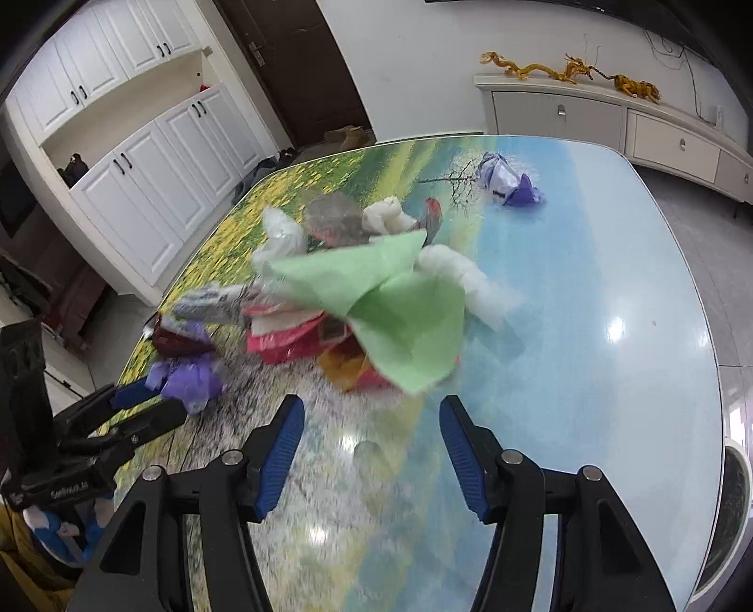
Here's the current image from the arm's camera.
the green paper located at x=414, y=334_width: 4.9cm
